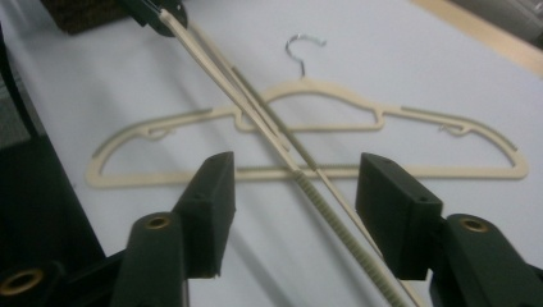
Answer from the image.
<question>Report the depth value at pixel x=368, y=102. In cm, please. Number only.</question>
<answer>30.7</answer>
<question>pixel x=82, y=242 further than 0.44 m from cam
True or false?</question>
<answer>false</answer>
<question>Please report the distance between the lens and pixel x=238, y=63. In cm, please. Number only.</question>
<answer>33.2</answer>
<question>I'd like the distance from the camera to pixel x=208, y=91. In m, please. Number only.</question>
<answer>0.306</answer>
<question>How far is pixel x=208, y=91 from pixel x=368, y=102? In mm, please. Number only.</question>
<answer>177</answer>
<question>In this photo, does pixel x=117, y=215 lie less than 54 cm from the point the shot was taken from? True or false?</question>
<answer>true</answer>
